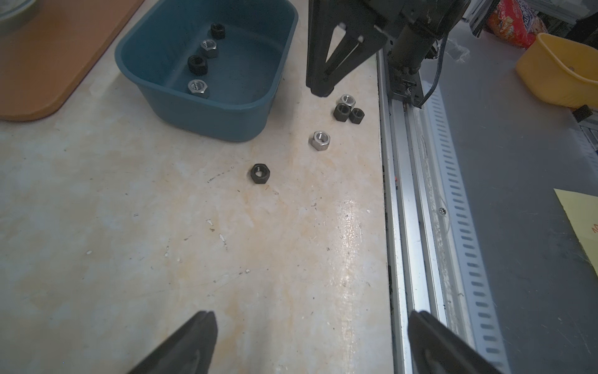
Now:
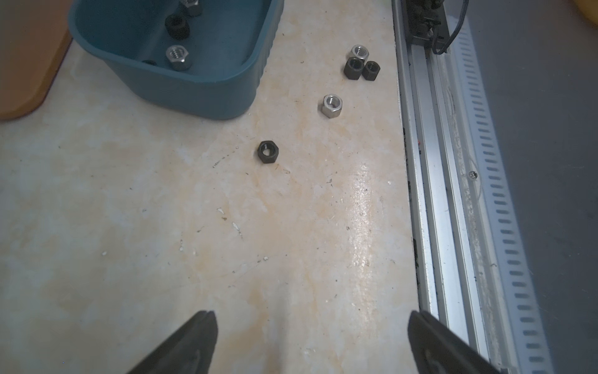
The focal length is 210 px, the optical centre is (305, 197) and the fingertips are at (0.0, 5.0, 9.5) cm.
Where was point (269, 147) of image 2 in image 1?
[261, 169]
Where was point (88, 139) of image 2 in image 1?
[94, 146]
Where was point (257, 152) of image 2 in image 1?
[250, 173]
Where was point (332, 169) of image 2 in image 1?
[317, 194]
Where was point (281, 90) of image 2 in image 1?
[277, 123]
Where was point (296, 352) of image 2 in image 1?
[268, 367]
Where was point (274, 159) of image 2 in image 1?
[265, 180]
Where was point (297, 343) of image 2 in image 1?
[270, 358]
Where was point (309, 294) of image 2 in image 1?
[286, 309]
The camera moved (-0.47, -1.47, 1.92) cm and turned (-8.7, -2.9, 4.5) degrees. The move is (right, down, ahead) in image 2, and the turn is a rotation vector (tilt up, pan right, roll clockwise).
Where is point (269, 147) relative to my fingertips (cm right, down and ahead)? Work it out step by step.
Same point in image 1: (261, 169)
Lens distortion: small
Without the rotation = (261, 169) rotated by (8.7, 2.9, -4.5) degrees = (267, 139)
Parallax in y = 139 - 147 = -8 px, too small to triangulate
Depth ≈ 22.8 cm
Right of the camera ≈ -4.0 cm
Down from the camera ≈ -5.2 cm
From the fingertips = (right, down, depth) - fingertips = (-4.0, -5.2, 22.8) - (0.0, 5.0, 9.5) = (-4.0, -10.2, 13.3) cm
Is that point where the fingertips would close? no
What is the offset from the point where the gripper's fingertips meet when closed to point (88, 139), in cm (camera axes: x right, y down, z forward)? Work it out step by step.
Same point in image 1: (94, 146)
Lens distortion: small
Without the rotation = (94, 146) rotated by (8.7, 2.9, -4.5) degrees = (102, 131)
Parallax in x = 102 - 88 = 14 px
Pixels from centre = 102 - 305 = -203 px
Depth = (focal length · move right - pixels from centre · move ahead) / parallax = (210 · (-0.47) - (-203) · 1.92) / 14 = (-98.7 - (-389.76)) / 14 = 291.06 / 14 = 20.8 cm
Right of the camera ≈ -21.6 cm
Down from the camera ≈ -5.5 cm
From the fingertips = (right, down, depth) - fingertips = (-21.6, -5.5, 20.8) - (0.0, 5.0, 9.5) = (-21.6, -10.5, 11.3) cm
Is that point where the fingertips would close? no
